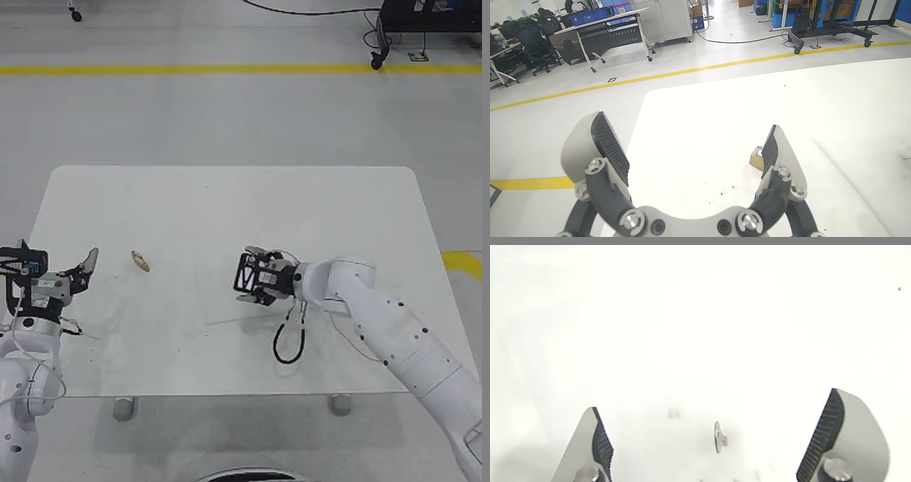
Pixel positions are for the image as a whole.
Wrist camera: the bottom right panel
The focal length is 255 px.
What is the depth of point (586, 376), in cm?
16.5
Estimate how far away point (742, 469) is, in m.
0.18
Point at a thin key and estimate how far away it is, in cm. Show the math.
Position in the image: (718, 438)
Edge pixels: (719, 423), (721, 450)
Size in pixels = sqrt((721 - 719)^2 + (450 - 423)^2) = 27 px
True size ≈ 1.9 cm
Depth = focal length * true size / size in pixels = 255 * 1.9 / 27 = 17.9 cm
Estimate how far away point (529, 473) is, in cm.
14.6
